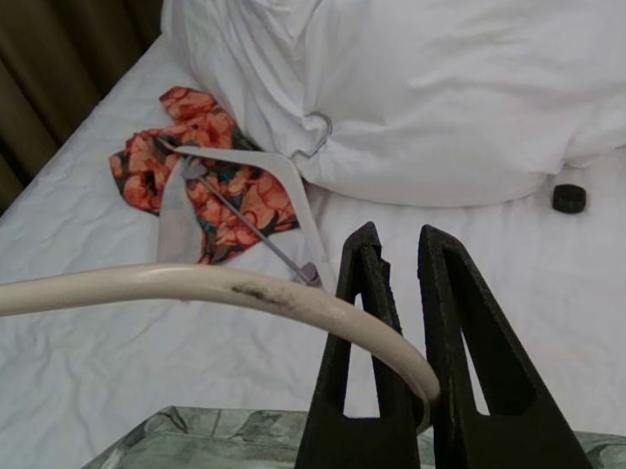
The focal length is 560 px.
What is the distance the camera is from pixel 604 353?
0.766m

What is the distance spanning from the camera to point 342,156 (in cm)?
94.2

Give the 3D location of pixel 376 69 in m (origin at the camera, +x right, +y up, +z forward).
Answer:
(0.099, 0.253, 0.870)

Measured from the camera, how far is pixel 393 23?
850 mm

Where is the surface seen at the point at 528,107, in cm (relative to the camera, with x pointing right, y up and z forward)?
(33.3, 19.7, 84.9)

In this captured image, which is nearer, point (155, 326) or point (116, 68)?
point (155, 326)

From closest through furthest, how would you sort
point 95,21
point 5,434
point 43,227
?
1. point 5,434
2. point 43,227
3. point 95,21

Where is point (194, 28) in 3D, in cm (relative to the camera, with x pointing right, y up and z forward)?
(-23.4, 40.9, 115.8)

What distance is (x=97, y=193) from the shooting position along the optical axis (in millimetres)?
1099

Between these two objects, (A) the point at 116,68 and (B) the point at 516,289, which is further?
(A) the point at 116,68

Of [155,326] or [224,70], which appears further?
[224,70]

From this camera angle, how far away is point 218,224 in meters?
0.982

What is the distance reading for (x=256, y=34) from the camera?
99.3 cm

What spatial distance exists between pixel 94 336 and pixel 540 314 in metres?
0.693

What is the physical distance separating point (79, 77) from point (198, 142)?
1.035m

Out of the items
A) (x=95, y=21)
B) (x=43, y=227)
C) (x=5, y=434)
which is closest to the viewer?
(x=5, y=434)

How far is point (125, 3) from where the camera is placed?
80.46 inches

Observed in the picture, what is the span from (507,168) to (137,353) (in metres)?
0.646

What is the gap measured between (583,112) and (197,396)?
2.404 feet

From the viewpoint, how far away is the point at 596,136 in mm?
864

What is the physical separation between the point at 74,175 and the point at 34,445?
0.539m

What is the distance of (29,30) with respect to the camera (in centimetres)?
175.2

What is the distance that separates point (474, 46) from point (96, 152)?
0.760 m
